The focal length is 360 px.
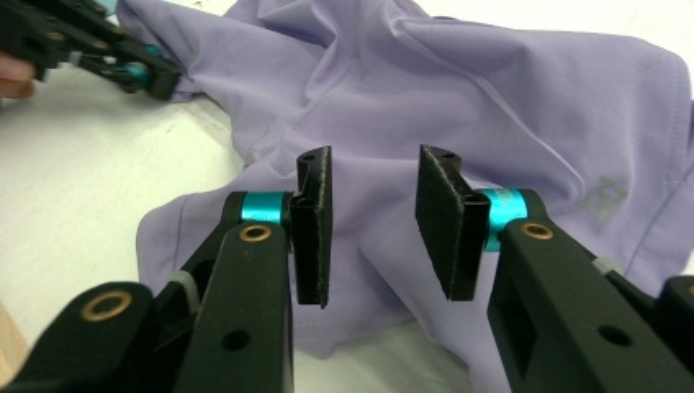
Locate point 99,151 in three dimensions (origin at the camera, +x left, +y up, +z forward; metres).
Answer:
(0.165, 0.030, 0.235)

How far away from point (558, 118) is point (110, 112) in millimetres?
287

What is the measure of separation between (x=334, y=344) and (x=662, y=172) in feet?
0.558

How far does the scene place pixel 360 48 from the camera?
0.650 ft

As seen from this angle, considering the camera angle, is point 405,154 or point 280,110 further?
point 280,110

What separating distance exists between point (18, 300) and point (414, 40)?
231 mm

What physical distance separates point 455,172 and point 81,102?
0.986 ft

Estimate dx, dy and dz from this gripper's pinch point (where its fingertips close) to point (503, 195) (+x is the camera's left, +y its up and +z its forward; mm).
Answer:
(-29, 7, -28)

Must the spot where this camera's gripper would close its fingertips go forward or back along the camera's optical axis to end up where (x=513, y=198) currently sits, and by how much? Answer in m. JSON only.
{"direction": "back", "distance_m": 0.029}

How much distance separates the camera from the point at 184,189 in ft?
0.683

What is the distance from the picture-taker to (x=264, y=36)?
0.805 feet

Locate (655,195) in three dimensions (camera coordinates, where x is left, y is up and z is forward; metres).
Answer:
(-0.145, 0.000, 0.165)

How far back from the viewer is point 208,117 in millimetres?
249

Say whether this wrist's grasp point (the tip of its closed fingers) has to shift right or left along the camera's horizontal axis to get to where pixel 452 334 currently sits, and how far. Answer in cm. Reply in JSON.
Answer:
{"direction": "right", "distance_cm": 2.8}

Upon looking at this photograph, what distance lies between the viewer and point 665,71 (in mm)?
156

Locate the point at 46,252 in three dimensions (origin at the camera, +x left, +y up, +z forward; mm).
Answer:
(159, -30, 187)

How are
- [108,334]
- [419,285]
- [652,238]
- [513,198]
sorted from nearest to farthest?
1. [108,334]
2. [513,198]
3. [419,285]
4. [652,238]

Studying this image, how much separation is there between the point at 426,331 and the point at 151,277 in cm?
12.5

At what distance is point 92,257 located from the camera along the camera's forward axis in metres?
0.183

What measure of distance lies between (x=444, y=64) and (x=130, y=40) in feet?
0.702

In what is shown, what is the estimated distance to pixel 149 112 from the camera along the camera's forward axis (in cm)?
25.7

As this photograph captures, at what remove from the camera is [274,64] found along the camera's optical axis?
243 millimetres

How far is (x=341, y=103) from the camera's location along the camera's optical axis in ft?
0.597

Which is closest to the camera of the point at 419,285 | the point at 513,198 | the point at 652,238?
the point at 513,198

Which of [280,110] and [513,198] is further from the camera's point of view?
[280,110]

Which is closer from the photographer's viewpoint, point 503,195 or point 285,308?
point 285,308

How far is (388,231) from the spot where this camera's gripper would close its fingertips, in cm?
3.7
